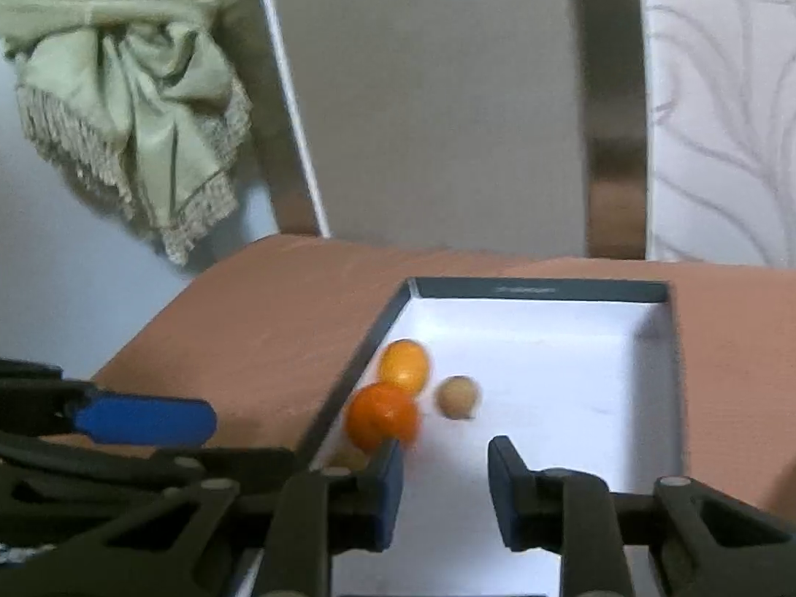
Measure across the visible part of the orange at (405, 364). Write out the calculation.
True size ≈ 3.0 cm
Edge pixels: (381, 354), (429, 375)
Size in pixels = √((429 - 381)² + (375 - 354)²) = 52 px
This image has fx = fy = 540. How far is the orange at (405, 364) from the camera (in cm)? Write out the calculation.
Distance = focal length × true size / size in pixels = 540 × 3.0 / 52 = 31.2 cm
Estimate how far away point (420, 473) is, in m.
0.27
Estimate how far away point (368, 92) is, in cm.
46.7
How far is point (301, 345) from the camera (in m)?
0.39
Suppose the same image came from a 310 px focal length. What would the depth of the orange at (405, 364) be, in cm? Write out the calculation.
Distance = focal length × true size / size in pixels = 310 × 3.0 / 52 = 17.9 cm
